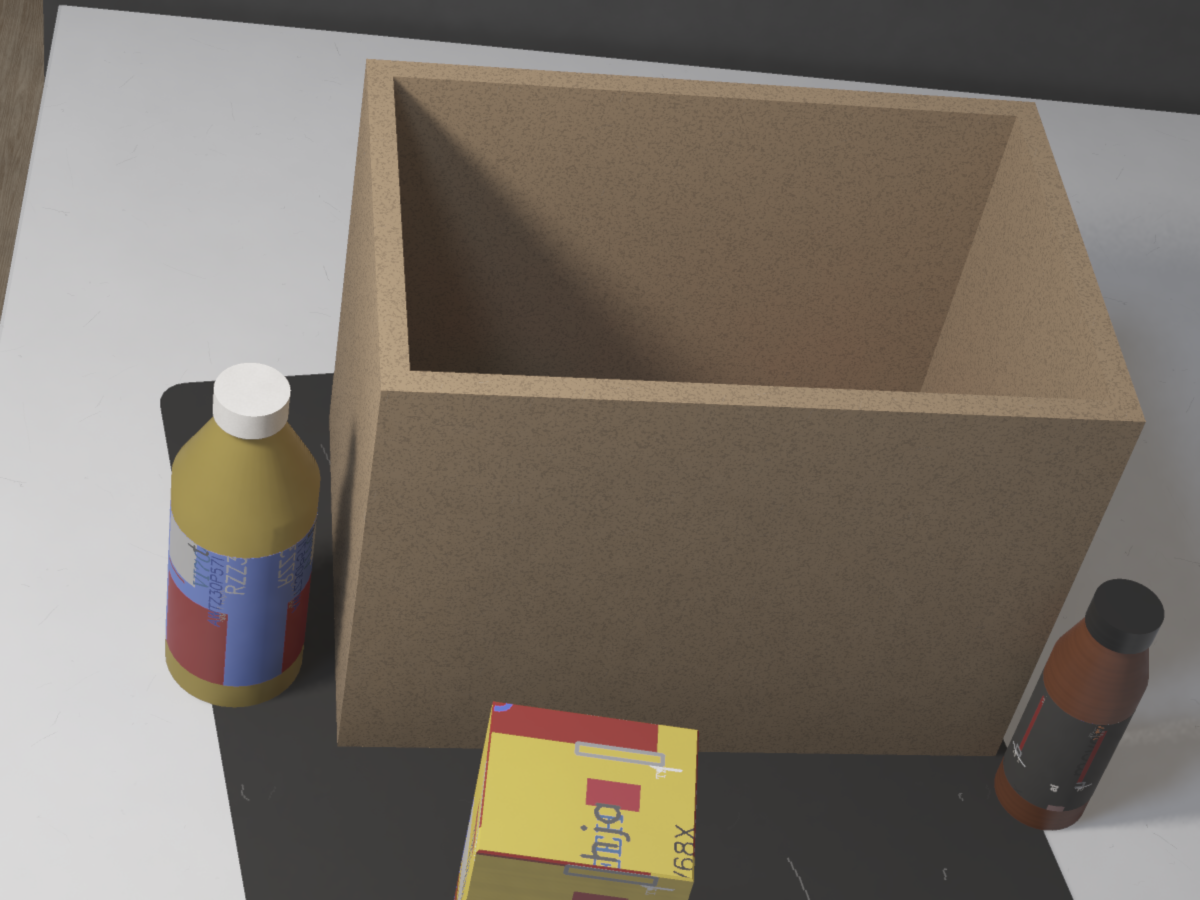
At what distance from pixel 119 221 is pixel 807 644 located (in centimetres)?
46.0

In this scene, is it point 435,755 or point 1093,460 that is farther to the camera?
point 435,755

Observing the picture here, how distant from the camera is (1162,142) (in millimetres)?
1448

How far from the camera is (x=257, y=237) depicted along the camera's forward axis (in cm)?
126.6

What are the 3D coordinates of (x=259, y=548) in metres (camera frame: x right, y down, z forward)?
(-0.139, 0.040, 0.978)

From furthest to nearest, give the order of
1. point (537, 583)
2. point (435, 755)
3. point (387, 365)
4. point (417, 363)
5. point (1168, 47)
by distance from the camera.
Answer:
point (1168, 47), point (417, 363), point (435, 755), point (537, 583), point (387, 365)

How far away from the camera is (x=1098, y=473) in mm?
961

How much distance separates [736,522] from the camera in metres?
0.96

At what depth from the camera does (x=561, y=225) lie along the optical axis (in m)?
1.09

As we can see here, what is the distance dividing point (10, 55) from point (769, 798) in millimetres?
1936

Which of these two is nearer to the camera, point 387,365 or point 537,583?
point 387,365

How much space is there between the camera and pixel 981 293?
1.11 metres

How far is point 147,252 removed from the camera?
124.5 cm

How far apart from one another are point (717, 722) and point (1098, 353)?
23.7 cm

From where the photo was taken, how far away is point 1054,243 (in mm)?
1016

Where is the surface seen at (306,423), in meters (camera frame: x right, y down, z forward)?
(-0.144, -0.013, 1.176)

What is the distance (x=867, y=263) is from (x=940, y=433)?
0.678ft
